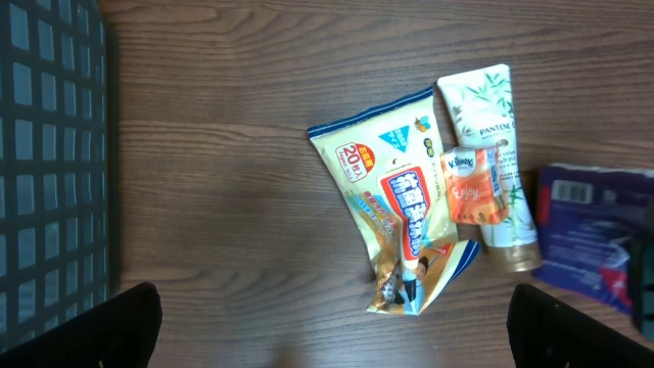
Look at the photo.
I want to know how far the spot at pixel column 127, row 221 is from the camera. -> The spot at pixel column 127, row 221 lies at roughly 36.1 cm from the camera.
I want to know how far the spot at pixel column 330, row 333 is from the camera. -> The spot at pixel column 330, row 333 lies at roughly 37.3 cm from the camera.
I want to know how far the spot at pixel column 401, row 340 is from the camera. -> The spot at pixel column 401, row 340 lies at roughly 37.6 cm from the camera.
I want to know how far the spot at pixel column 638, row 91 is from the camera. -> The spot at pixel column 638, row 91 lies at roughly 36.7 cm from the camera.
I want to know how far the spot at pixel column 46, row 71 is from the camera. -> The spot at pixel column 46, row 71 lies at roughly 23.7 cm from the camera.
